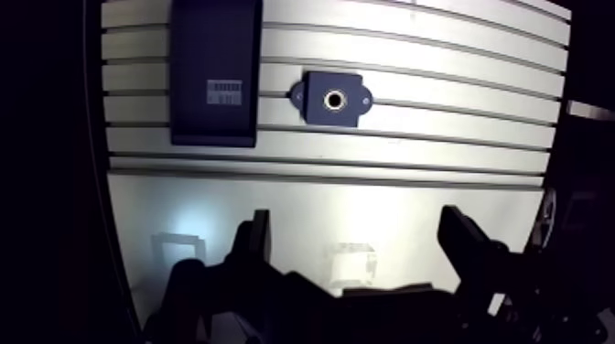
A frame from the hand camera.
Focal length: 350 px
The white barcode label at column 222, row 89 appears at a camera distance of 48.5 cm.
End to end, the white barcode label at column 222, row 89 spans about 5.0 cm.
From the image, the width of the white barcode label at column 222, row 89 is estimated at 3.4 cm.
